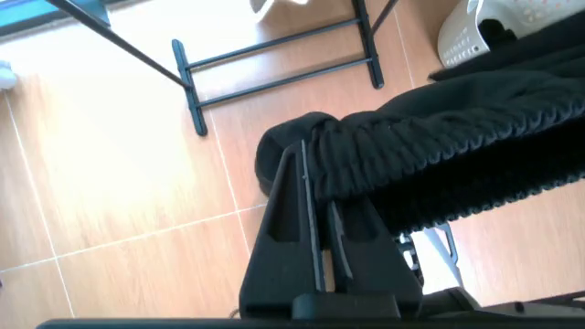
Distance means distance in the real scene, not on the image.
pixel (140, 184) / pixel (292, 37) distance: 87 cm
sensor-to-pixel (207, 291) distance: 124 cm
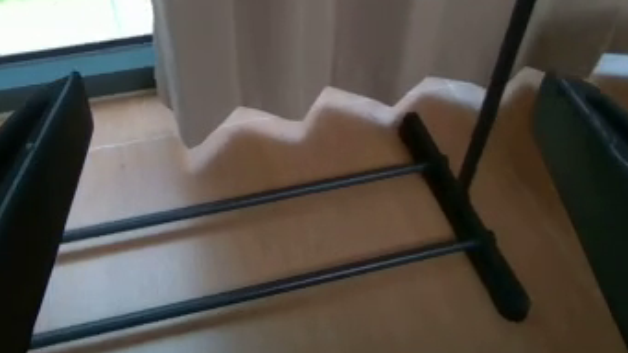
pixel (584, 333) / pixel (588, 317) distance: 3 cm
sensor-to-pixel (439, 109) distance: 119 cm
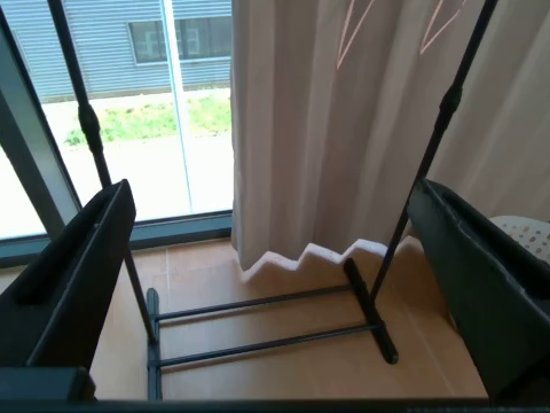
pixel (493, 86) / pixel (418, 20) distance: 36 cm
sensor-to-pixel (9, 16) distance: 91 cm
